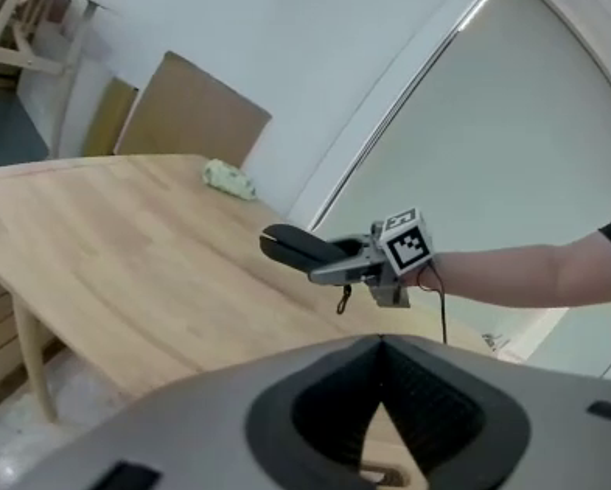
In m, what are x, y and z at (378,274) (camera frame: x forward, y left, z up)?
(0.344, -0.109, -0.047)

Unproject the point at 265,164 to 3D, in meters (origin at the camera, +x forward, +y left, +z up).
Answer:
(0.892, 0.164, 0.306)

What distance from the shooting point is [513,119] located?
0.70 metres

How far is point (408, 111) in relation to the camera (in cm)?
83.1

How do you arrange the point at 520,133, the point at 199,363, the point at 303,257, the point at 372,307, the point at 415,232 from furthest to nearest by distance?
1. the point at 520,133
2. the point at 372,307
3. the point at 303,257
4. the point at 415,232
5. the point at 199,363

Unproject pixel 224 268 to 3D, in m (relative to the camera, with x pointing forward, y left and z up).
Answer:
(0.442, 0.148, -0.043)

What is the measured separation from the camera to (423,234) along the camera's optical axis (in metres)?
0.31

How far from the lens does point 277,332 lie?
1.235 feet

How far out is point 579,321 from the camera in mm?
846

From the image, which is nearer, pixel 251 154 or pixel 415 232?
pixel 415 232

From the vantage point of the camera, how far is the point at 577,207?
71.5cm

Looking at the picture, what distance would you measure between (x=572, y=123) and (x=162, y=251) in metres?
1.71

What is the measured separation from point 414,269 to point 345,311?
223 millimetres

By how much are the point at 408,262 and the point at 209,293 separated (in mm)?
307

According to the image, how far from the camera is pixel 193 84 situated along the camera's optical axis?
0.84 meters

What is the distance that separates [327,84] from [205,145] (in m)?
0.53

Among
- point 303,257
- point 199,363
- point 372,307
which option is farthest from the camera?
point 372,307

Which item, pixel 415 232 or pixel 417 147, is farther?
pixel 417 147

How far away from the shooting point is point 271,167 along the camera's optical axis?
0.89m

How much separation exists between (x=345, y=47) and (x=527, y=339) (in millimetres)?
1914

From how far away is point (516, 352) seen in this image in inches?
41.55

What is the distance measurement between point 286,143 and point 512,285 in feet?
2.73

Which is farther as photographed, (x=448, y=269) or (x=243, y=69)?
(x=243, y=69)
